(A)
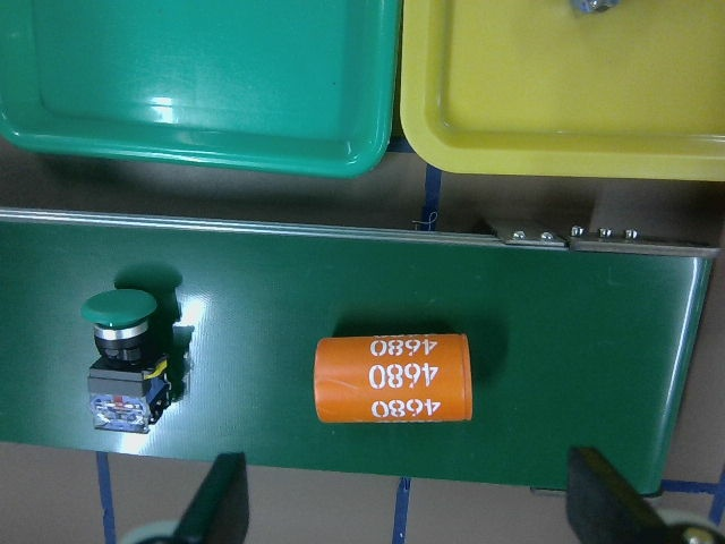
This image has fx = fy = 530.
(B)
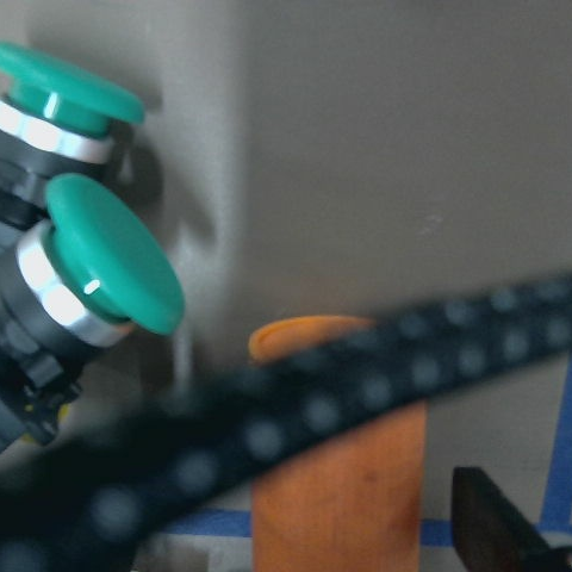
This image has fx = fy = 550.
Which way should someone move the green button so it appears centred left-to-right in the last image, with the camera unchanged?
right
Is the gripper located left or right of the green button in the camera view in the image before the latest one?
right
